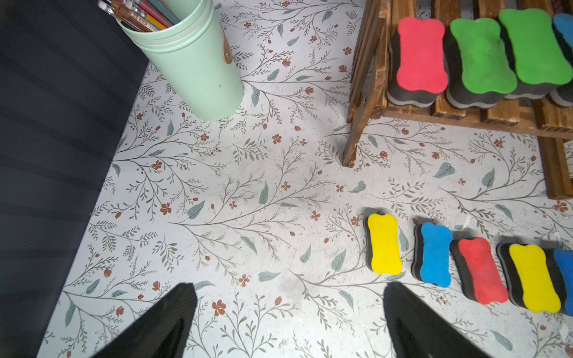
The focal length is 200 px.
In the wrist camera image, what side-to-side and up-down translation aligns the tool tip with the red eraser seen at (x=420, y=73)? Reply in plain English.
Shift it 10.4 cm right and 8.6 cm up.
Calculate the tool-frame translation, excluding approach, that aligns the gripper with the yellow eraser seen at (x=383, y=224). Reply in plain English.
Go 12.9 cm right and 8.4 cm down.
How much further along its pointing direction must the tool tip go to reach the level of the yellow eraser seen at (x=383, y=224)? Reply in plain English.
Roughly 15.1 cm.
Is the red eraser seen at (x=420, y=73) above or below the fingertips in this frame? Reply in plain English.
The red eraser seen at (x=420, y=73) appears above the fingertips in the frame.
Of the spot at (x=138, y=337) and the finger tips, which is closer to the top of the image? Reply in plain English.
The finger tips are nearer the top of the image than the spot at (x=138, y=337).
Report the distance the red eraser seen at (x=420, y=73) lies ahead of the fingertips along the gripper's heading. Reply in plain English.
I'd say 11.1 cm.
